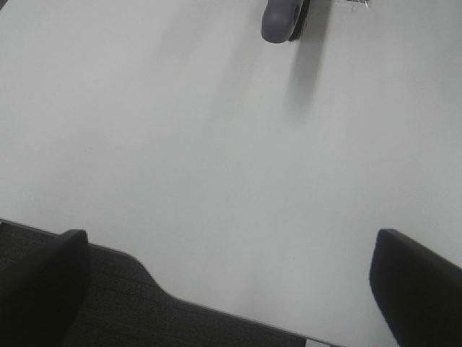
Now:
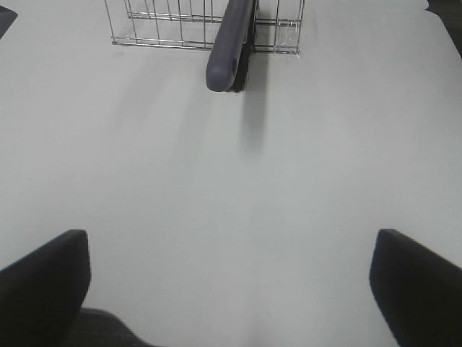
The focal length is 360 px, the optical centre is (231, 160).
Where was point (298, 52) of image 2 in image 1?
[367, 1]
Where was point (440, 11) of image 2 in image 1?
out of view
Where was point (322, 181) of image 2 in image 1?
[369, 154]
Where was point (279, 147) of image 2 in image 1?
[327, 109]
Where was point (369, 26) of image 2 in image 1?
out of view
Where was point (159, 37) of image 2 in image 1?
out of view
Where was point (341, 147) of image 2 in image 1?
[397, 118]
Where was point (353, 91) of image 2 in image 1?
[423, 55]
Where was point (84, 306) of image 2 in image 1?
[110, 244]
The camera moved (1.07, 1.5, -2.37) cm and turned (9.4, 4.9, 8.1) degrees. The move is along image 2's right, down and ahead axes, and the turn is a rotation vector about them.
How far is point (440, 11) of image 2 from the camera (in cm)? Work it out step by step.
In image 1: out of view, so can't triangulate
Depth ≈ 65.6 cm
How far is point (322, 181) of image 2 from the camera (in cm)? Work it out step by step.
In image 1: (369, 154)
Lens distortion: small
With the camera's turn undone = (369, 154) rotated by (-9.4, -4.9, -8.1) degrees = (337, 196)
Parallax in x = 337 - 322 = 15 px
Pixels from centre = 337 - 231 = 106 px
Depth = (focal length × move right - pixels from centre × move ahead) / parallax = (360 × 1.07 - 106 × (-2.37)) / 15 = (385.2 - (-251.22)) / 15 = 636.42 / 15 = 42.4 cm
